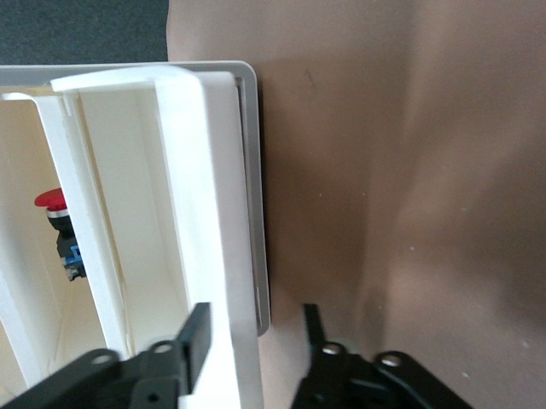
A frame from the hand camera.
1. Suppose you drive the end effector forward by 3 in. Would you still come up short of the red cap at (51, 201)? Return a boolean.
true
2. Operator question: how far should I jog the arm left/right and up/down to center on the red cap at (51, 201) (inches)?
6.9 in left; 2.3 in up
